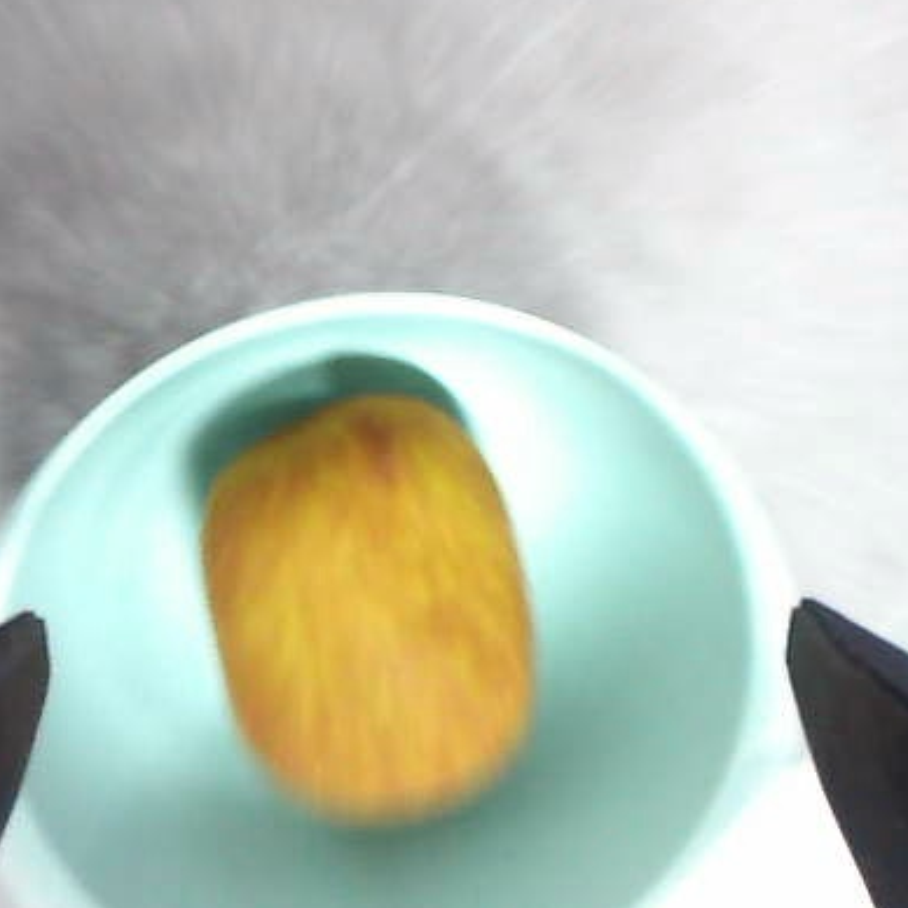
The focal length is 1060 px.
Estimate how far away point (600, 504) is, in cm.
20.5
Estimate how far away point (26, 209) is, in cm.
19.2
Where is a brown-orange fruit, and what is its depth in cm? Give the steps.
Pixel: (366, 583)
Edges: (218, 643), (522, 578)
Size in pixels = √((522 - 218)² + (643 - 578)²) = 311 px
Real size ≈ 5.1 cm
Depth = focal length × real size / size in pixels = 1060 × 5.1 / 311 = 17.4 cm
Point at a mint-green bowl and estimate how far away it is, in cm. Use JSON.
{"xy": [153, 829], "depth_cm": 18.1}
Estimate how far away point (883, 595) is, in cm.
22.2
